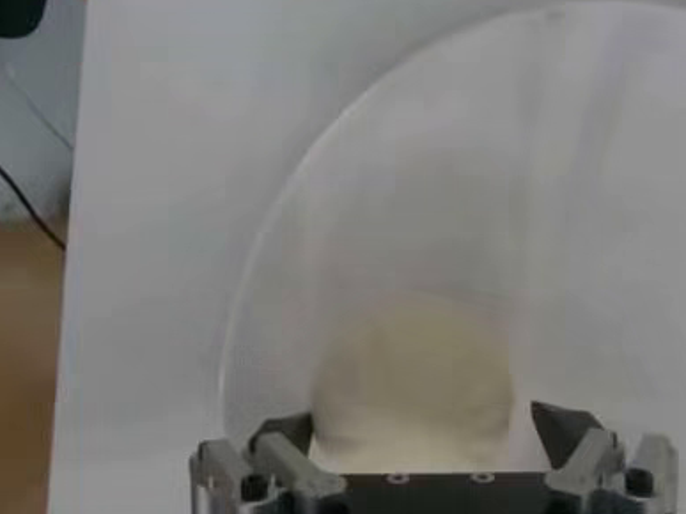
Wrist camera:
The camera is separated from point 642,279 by 243 mm.
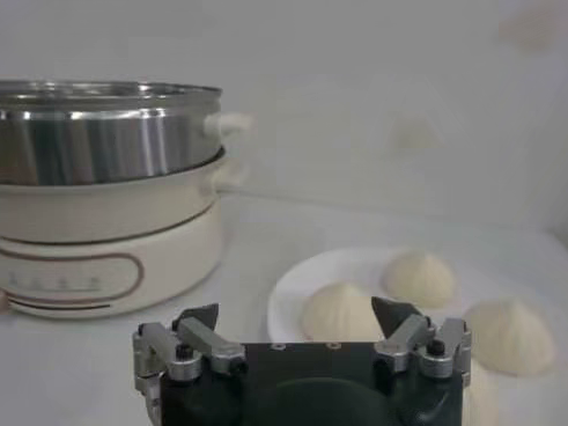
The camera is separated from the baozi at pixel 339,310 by 360 mm.
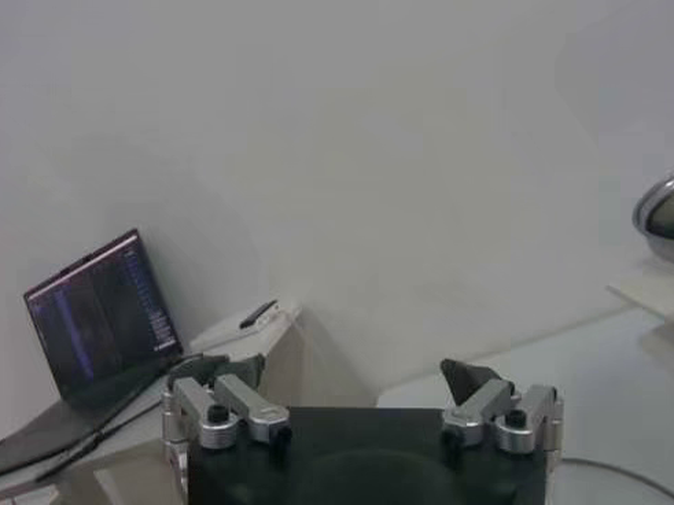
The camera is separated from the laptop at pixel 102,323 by 943 mm.
